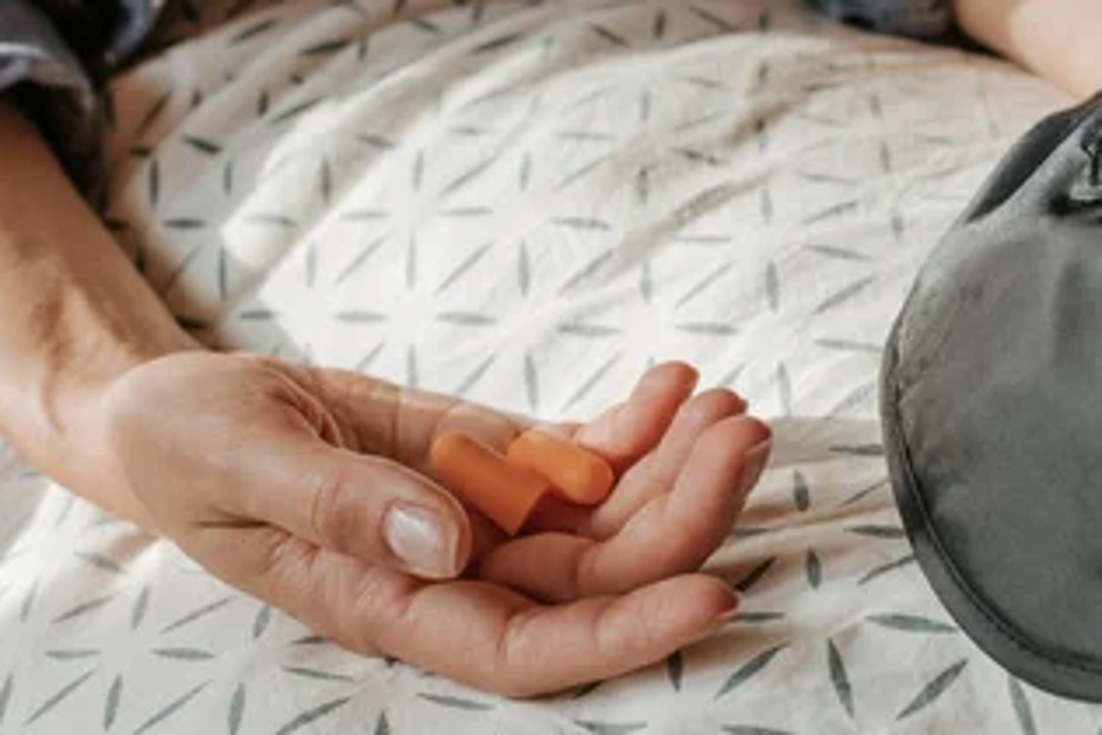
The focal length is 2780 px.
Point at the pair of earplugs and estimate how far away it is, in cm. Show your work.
Position in the image: (519, 474)
Edge pixels: (435, 470), (613, 481)
Size in the image = sqrt((613 - 435)**2 + (481 - 470)**2) = 178 px
True size ~ 4.3 cm
Distance = focal length * true size / size in the image = 2780 * 4.3 / 178 = 67.2 cm
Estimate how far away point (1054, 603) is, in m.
0.59
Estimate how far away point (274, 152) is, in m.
0.80
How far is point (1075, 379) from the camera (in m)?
0.60
